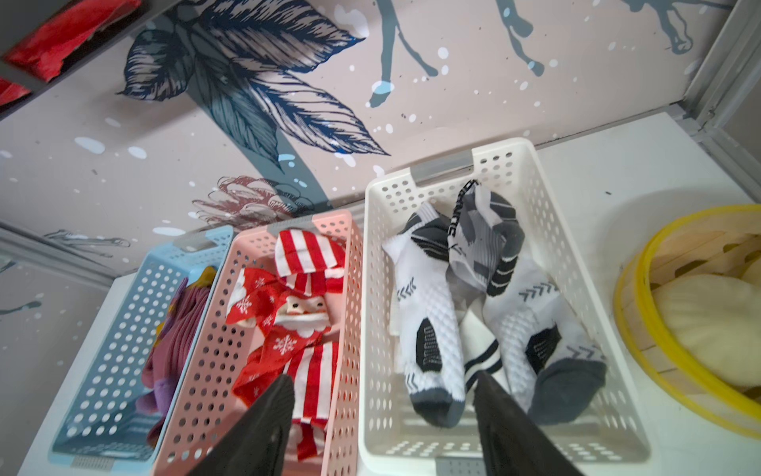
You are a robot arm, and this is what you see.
Report the pink basket @ (207, 412)'s offset above or below the gripper's aim line in the gripper frame. Use metres. Return JSON. Count up as positive.

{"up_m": -0.250}

need to line the fingers up with the pink basket @ (207, 412), which way, left or right? Return JSON.

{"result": "left"}

How far is the white basket @ (402, 445) beyond where the jaws currently end, along the gripper axis in metres? Return JSON.

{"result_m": 0.076}

